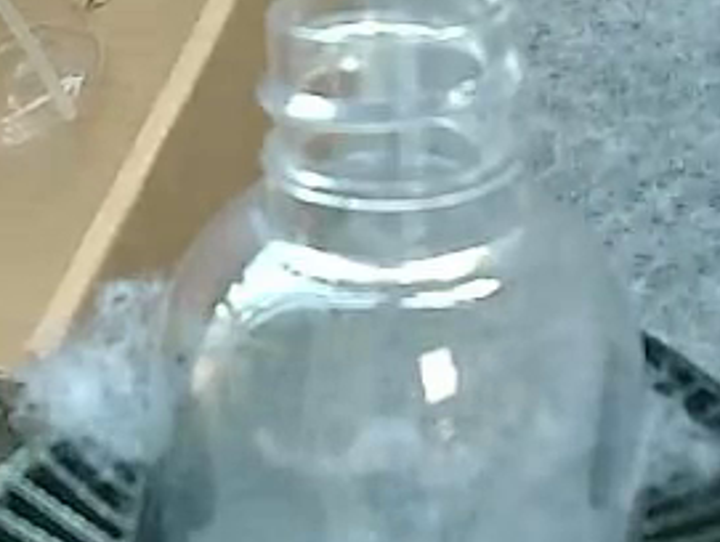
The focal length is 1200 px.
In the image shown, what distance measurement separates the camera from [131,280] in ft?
0.585

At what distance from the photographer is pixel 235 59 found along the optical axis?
0.630 feet

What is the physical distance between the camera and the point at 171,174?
182 millimetres

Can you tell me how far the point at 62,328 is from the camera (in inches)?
6.56

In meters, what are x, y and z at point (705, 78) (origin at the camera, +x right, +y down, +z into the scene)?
(0.056, -0.031, 0.197)

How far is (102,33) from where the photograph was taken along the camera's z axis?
0.831 ft

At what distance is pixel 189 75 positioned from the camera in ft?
0.600

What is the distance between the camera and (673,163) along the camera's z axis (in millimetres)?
192

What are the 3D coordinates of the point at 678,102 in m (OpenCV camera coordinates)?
(0.052, -0.027, 0.197)

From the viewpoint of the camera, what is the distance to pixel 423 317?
0.109m

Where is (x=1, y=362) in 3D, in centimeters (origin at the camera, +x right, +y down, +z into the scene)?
(-6.7, 1.7, 22.2)

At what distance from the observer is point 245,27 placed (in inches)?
7.58

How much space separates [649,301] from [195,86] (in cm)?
7.6

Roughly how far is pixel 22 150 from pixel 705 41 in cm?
13.6

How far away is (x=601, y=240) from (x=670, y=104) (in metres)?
0.027
